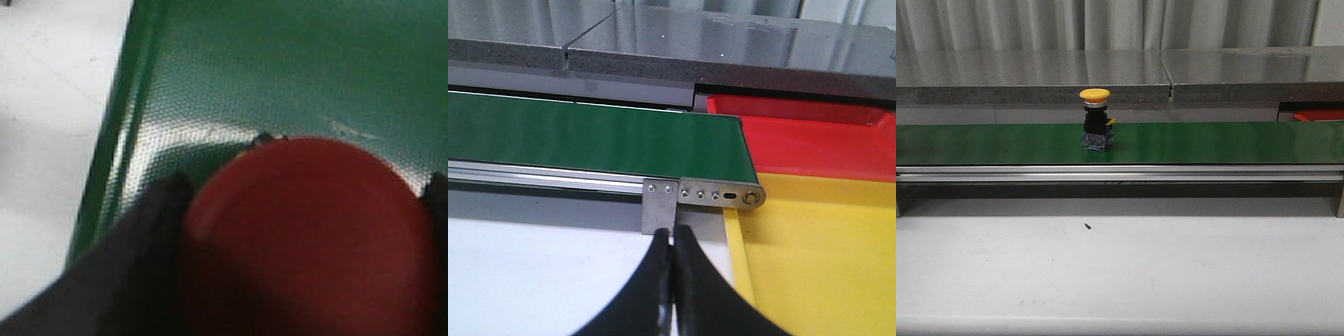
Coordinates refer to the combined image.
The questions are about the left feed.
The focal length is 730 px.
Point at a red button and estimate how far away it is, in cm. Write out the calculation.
Pixel: (308, 296)
Edge pixels: (176, 282), (435, 282)
Span in the image = 435 - 176 = 259 px
Physical span: about 3.8 cm
Distance = focal length * physical span / span in the image = 730 * 3.8 / 259 = 10.7 cm
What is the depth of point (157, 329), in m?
0.10
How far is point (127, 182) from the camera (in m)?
0.17
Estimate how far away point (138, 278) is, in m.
0.09
